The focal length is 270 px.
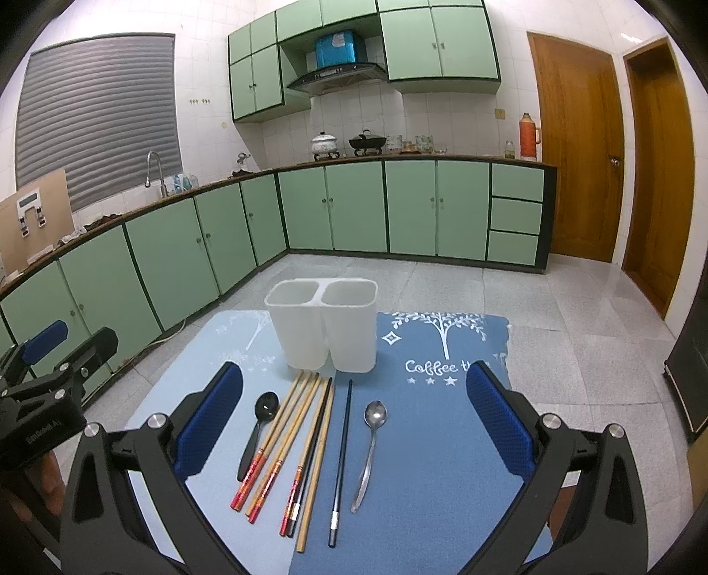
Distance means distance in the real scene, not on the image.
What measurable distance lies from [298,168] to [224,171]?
788 mm

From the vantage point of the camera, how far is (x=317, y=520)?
0.651ft

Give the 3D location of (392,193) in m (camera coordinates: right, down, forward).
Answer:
(0.263, -0.672, 1.823)

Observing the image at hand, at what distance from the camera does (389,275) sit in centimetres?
184.9

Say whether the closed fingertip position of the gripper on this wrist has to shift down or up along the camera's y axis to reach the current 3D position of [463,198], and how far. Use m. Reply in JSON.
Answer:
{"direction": "up", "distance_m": 0.641}

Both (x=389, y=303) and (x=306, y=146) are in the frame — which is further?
(x=306, y=146)

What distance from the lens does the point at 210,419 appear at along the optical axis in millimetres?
77

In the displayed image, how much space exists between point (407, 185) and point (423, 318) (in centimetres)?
149.1

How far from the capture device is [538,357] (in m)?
0.99

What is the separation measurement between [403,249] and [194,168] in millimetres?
1884

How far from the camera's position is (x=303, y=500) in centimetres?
22.1

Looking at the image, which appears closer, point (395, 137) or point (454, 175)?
point (454, 175)

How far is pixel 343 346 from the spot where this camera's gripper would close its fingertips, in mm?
243

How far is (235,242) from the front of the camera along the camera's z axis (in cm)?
178.5

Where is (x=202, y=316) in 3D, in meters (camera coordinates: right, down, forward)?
(-1.002, 0.176, 1.573)

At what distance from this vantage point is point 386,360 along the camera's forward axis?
0.41 m

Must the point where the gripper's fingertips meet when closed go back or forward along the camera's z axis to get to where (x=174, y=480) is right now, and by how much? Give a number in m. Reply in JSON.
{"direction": "back", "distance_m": 0.088}

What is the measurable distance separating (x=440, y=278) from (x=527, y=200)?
81.4 cm

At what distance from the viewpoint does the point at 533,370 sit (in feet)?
3.07

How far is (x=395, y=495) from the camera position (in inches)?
8.71

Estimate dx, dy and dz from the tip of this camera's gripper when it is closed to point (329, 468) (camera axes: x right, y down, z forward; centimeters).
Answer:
(-3.0, 16.6, 12.9)

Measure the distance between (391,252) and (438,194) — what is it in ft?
1.91

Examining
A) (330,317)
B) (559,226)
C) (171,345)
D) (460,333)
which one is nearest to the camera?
(330,317)

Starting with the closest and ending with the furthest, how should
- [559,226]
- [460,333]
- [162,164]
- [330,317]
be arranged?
[330,317] → [460,333] → [162,164] → [559,226]

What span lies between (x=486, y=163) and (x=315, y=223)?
1.40 meters

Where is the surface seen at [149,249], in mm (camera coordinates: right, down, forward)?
(-1144, -220, 1182)

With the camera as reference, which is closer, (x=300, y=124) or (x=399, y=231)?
(x=399, y=231)
